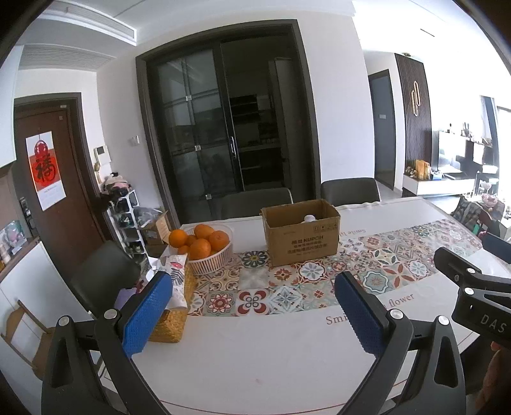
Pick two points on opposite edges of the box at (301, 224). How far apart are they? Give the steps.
Actual size: about 20.9 cm
Opposite edges: (298, 202), (308, 260)
Size in the image = sqrt((308 - 298)^2 + (260 - 202)^2) = 59 px
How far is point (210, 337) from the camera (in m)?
0.418
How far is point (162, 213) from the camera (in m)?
1.876
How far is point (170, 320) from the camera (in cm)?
39.2
